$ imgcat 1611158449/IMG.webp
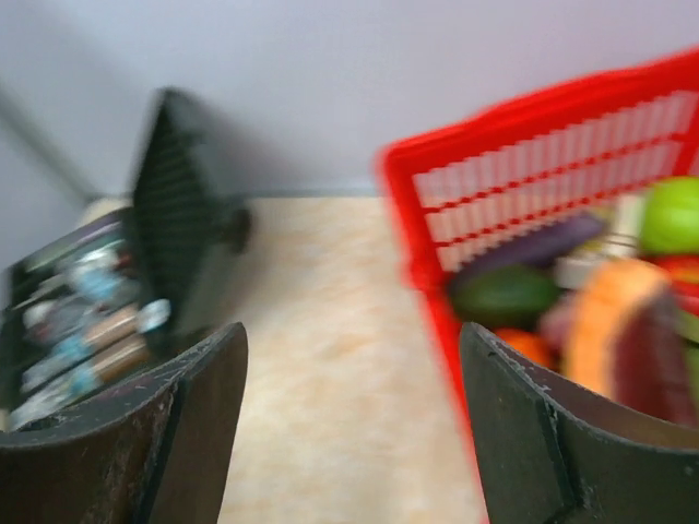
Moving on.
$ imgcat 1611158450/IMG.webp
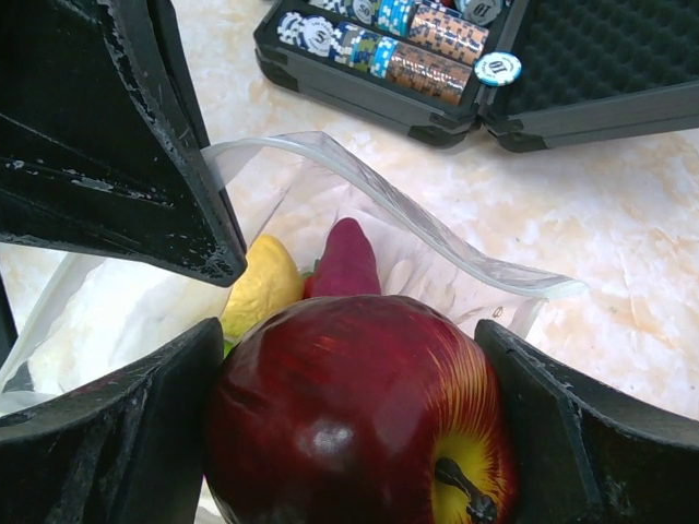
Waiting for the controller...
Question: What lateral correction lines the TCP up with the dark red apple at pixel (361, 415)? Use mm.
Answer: 3 mm to the right

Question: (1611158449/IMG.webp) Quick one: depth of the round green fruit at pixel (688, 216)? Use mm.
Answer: 402 mm

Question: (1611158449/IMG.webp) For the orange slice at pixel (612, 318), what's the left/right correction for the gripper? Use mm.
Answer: 171 mm to the right

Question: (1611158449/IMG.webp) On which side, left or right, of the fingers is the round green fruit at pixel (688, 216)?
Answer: right

